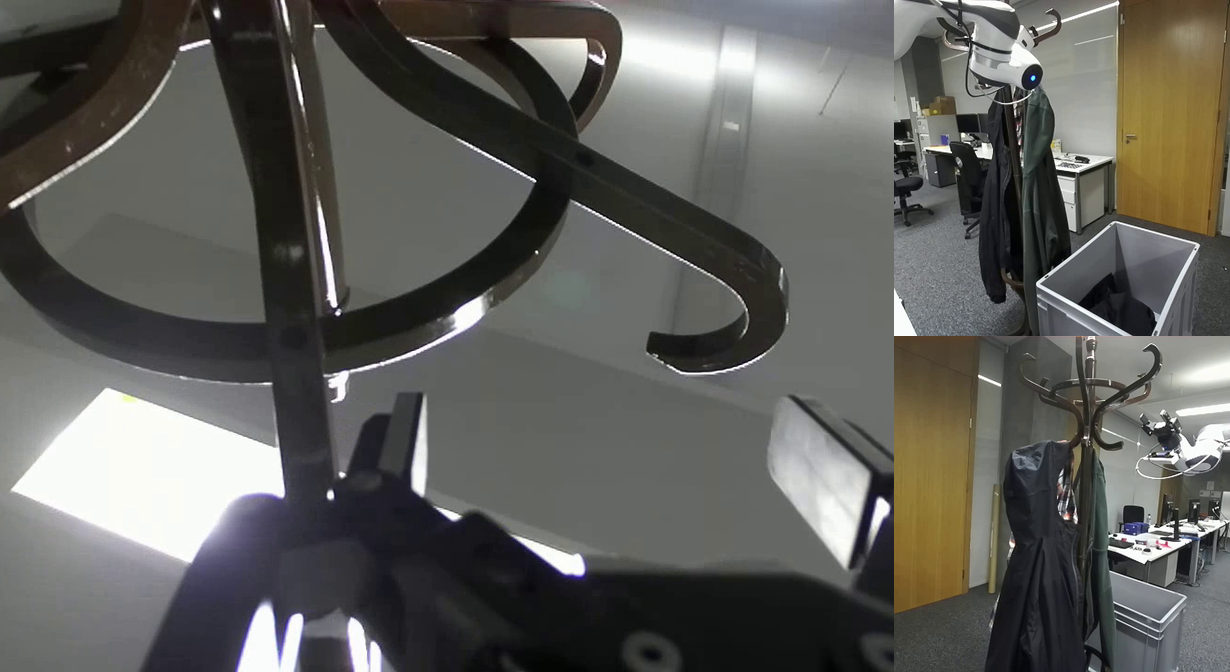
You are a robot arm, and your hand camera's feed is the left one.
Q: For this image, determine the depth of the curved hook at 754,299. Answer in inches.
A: 11.5 inches
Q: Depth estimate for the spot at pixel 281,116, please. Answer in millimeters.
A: 222 millimeters
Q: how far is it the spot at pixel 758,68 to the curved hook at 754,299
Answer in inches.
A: 133.2 inches
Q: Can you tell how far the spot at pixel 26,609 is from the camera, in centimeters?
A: 91.2 centimeters
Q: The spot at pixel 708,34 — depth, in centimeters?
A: 331.6 centimeters
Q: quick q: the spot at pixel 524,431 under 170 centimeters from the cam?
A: Yes
